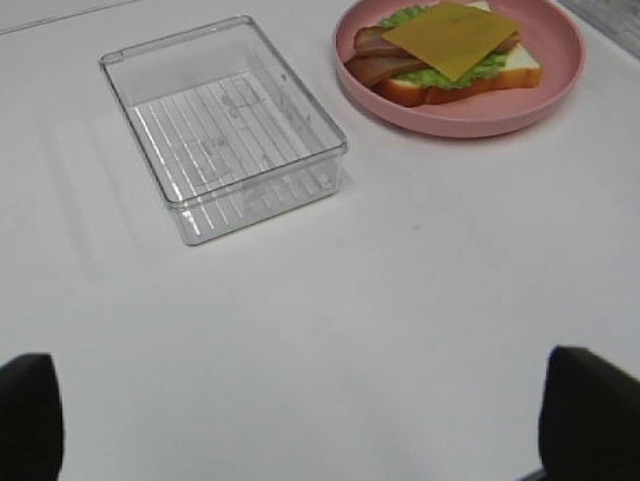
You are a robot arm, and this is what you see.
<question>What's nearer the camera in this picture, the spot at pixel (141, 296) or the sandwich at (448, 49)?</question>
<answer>The spot at pixel (141, 296).</answer>
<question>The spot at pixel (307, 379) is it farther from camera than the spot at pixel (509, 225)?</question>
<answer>No.</answer>
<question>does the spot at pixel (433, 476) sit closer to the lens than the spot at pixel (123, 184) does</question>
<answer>Yes.</answer>
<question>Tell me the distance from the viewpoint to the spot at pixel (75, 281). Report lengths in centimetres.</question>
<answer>45.8 centimeters.</answer>
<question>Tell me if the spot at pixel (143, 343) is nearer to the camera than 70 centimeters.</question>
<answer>Yes.</answer>
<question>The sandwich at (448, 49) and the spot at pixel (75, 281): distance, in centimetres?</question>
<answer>34.2 centimeters.</answer>
